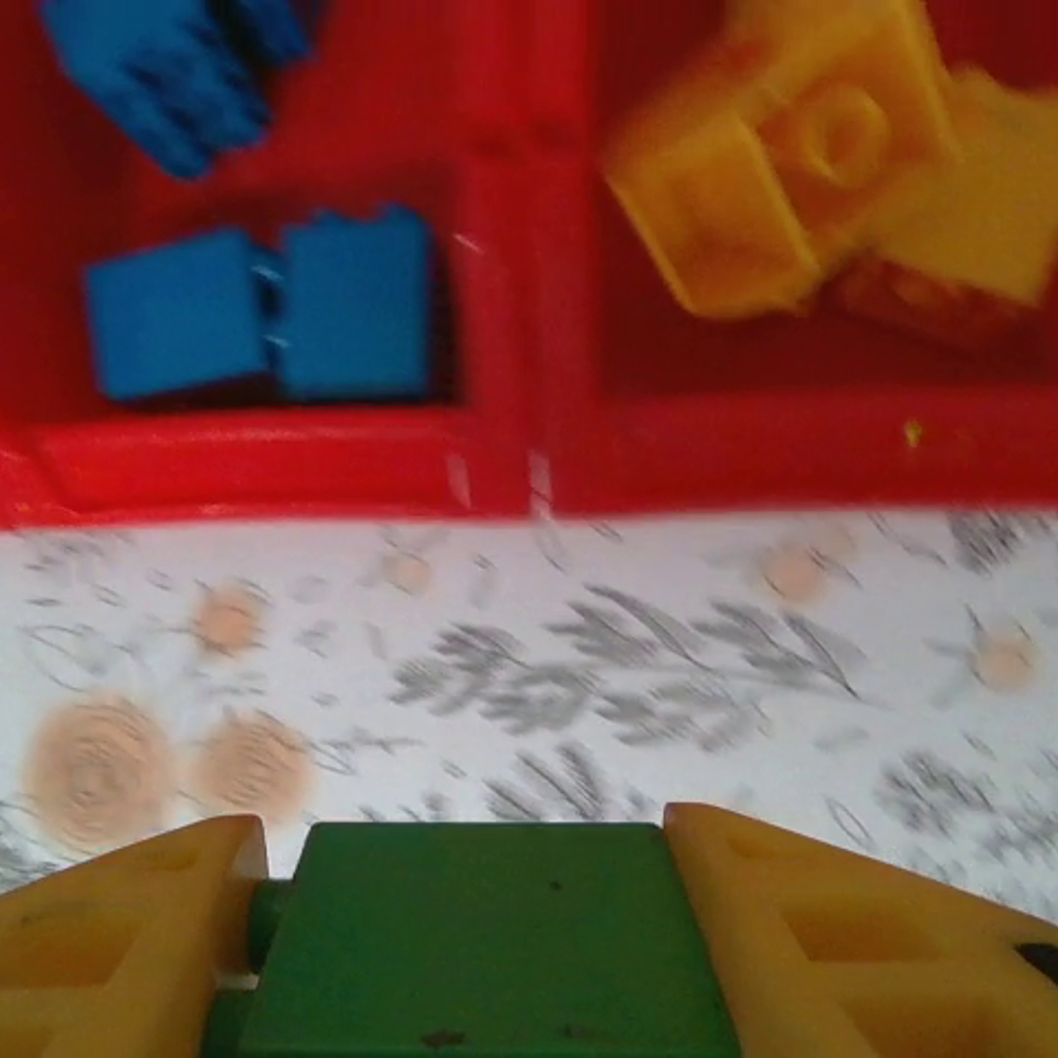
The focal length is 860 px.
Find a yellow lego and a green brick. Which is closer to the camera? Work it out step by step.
Yellow lego: at (807, 131), depth ≈ 13.9 cm
Green brick: at (466, 937), depth ≈ 7.2 cm
Comparison: 7.2 < 13.9
Answer: green brick
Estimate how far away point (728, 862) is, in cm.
7.6
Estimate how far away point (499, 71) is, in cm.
13.5
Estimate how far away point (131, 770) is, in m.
0.221
